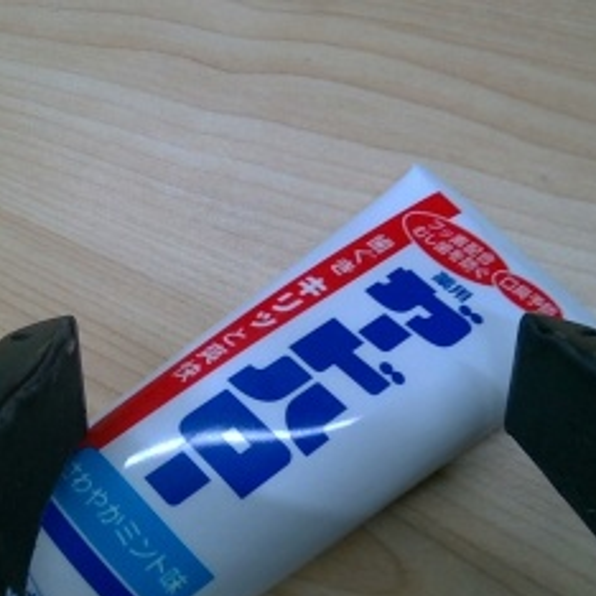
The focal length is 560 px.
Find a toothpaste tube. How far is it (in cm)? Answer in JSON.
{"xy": [337, 390], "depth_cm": 10.6}
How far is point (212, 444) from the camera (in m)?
0.104
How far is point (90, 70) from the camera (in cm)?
17.6
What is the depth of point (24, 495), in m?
0.071
